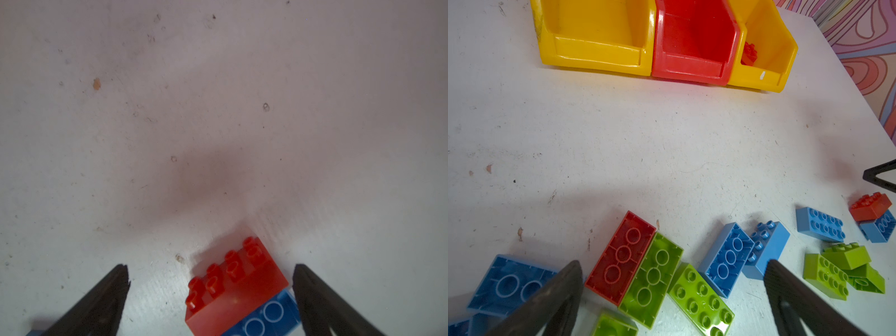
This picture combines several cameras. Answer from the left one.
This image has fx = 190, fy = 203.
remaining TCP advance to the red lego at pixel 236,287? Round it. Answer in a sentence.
Looking down the gripper's axis, the fingertips are behind the red lego at pixel 236,287 by 1 cm.
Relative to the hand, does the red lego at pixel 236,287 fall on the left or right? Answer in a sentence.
In this image, the red lego at pixel 236,287 sits on the gripper's right.
